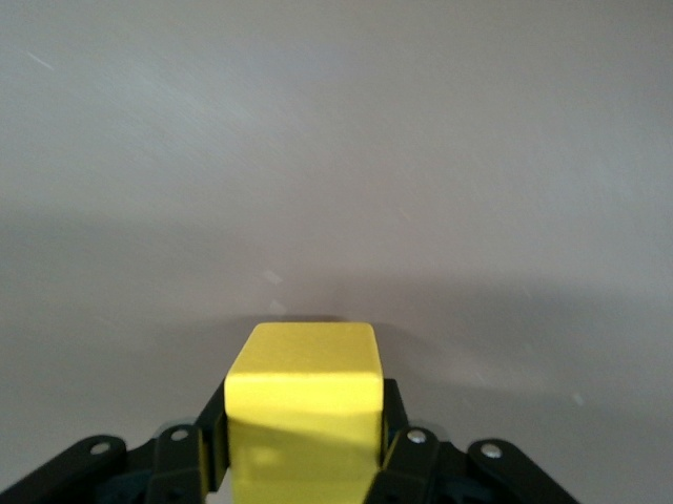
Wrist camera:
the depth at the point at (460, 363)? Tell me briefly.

I'd say 188 mm.

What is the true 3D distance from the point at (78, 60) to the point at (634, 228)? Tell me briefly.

approx 258 mm

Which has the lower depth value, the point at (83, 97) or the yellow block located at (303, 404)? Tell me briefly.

That would be the yellow block located at (303, 404).

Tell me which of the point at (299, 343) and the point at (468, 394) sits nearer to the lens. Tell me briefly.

Should be the point at (299, 343).

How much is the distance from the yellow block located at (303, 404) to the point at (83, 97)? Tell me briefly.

Somewhere around 166 mm.

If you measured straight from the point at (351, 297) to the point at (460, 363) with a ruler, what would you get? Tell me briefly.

Roughly 59 mm in a straight line.

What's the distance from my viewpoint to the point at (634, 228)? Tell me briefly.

Approximately 179 mm.

